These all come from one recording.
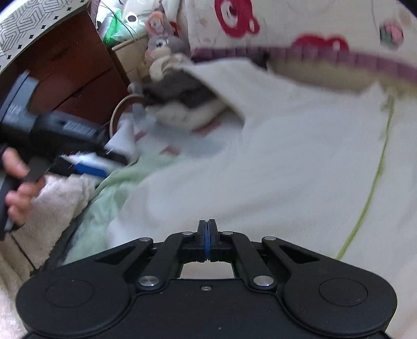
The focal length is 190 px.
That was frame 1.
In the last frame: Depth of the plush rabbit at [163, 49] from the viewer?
70.6 cm
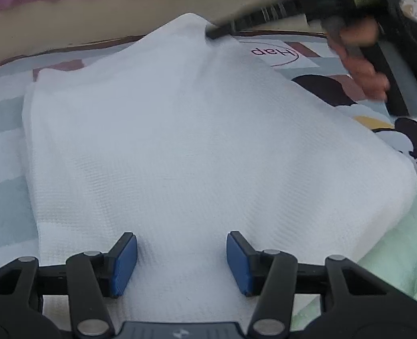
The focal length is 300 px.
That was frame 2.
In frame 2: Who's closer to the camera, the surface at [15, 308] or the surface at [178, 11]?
the surface at [15, 308]
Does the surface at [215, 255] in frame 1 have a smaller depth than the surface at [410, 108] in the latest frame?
yep
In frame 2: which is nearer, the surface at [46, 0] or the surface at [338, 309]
the surface at [338, 309]
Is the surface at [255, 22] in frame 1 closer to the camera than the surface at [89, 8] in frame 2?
nope
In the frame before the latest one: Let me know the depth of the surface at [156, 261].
7.0 cm
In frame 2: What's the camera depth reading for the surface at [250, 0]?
47.1 cm
